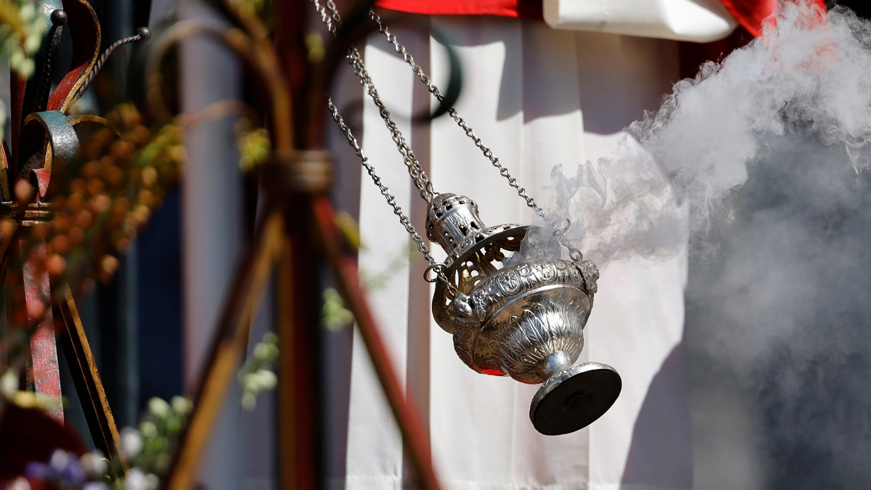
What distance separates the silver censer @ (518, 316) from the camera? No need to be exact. It's roughly 1036 millimetres from the lens.
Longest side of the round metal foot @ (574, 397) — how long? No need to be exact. It comes to about 94 millimetres.
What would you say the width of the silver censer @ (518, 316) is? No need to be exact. Best guess: 157 millimetres.
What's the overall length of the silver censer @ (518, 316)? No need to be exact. It's 265 millimetres long.
